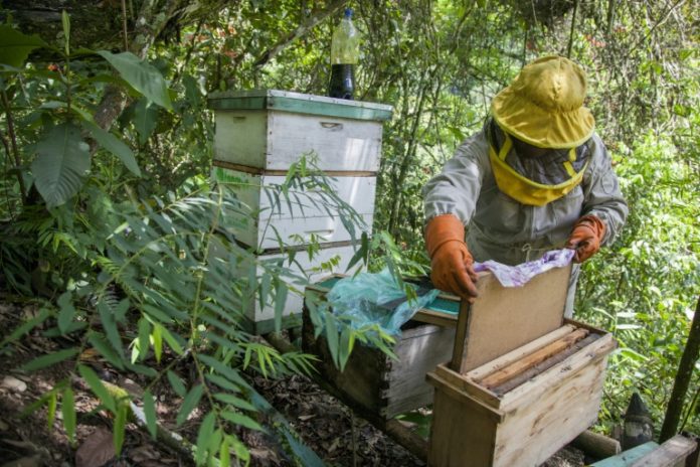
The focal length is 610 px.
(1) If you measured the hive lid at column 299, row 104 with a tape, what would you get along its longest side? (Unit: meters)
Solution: 0.66 metres end to end.
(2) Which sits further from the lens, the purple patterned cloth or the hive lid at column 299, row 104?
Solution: the hive lid
